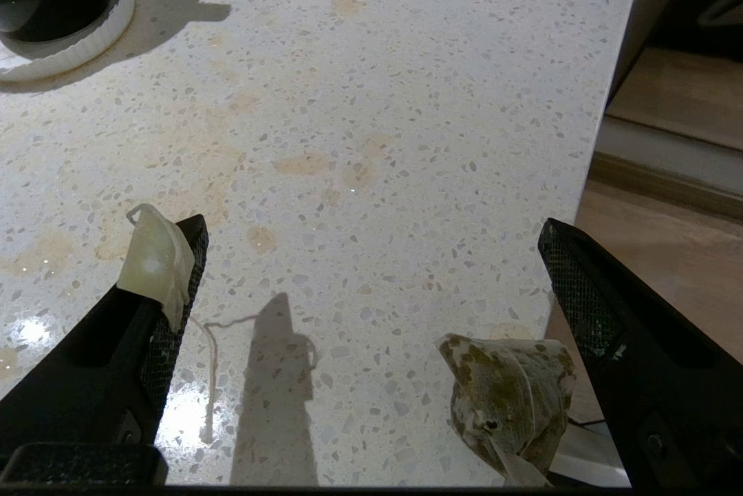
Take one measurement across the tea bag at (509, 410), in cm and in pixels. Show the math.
True size ≈ 2.9 cm
Edge pixels: (451, 407), (566, 414)
Size in the image = sqrt((566 - 451)^2 + (414 - 407)^2) = 115 px
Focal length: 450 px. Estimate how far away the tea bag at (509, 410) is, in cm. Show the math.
Depth = focal length * true size / size in the image = 450 * 2.9 / 115 = 11.3 cm
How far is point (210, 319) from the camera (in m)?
0.153
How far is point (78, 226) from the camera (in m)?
0.172
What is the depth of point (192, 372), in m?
0.145
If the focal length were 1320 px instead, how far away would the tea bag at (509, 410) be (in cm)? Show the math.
Depth = focal length * true size / size in the image = 1320 * 2.9 / 115 = 33.3 cm
